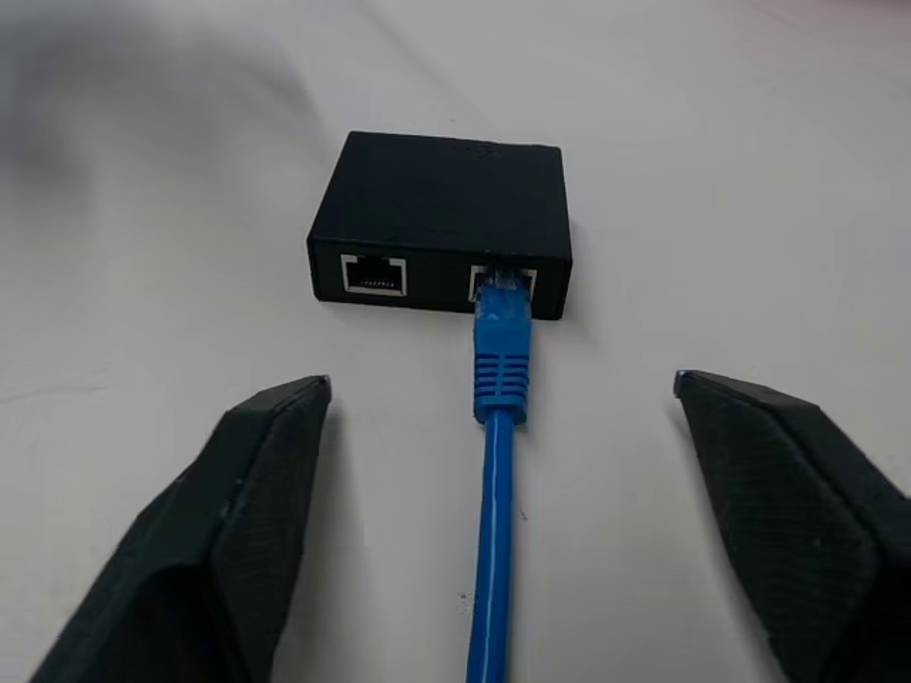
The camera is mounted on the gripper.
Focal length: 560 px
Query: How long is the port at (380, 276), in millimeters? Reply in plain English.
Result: It's about 14 mm long.
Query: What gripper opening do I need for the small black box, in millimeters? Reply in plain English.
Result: I'd put it at 54 mm.
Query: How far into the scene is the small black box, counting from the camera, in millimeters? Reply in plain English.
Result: That's 123 mm.
